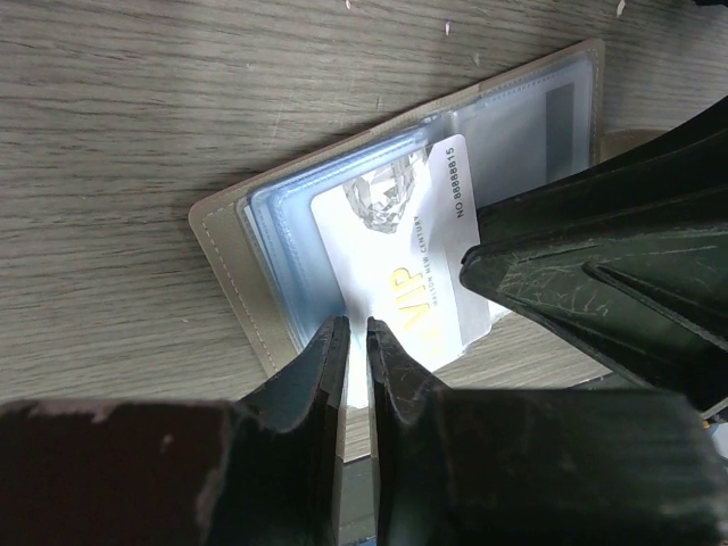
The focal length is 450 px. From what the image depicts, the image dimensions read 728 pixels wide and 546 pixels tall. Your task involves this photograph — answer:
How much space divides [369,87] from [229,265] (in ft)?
0.22

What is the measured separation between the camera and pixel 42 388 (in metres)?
0.12

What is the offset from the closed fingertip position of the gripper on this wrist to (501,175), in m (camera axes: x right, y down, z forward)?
(0.053, -0.055, 0.015)

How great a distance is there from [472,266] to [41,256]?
0.12m

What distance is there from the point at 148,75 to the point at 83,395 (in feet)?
0.30

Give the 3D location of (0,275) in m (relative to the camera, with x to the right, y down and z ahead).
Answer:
(-0.089, 0.000, 0.107)

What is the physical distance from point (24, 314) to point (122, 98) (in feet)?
0.20

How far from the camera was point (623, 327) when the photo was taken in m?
0.14

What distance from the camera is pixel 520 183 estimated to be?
0.17 meters

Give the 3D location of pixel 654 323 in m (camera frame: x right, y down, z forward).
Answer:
(0.086, 0.014, 0.131)

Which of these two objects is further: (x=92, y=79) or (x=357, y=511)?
(x=357, y=511)

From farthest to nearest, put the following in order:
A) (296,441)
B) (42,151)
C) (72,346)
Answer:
(72,346) > (42,151) > (296,441)

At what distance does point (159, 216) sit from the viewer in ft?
0.39

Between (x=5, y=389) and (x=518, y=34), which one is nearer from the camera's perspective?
(x=5, y=389)

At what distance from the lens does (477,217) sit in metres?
0.16

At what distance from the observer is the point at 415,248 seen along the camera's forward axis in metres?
0.15

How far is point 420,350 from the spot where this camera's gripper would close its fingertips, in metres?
0.04

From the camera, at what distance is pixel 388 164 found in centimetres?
13.5

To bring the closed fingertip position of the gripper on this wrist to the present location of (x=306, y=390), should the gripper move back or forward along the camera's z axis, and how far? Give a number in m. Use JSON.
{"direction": "back", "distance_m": 0.064}

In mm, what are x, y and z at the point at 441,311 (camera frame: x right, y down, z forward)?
(28, 13, 166)

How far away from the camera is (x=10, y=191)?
102 millimetres

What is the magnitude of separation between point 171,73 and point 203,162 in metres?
0.02

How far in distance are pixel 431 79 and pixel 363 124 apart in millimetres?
27

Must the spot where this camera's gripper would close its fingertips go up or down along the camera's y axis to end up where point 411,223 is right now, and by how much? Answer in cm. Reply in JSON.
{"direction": "up", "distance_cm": 3.5}

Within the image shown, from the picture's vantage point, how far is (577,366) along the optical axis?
25.9cm

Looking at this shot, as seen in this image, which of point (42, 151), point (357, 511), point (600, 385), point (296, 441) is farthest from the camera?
point (600, 385)

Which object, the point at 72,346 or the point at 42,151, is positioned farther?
the point at 72,346
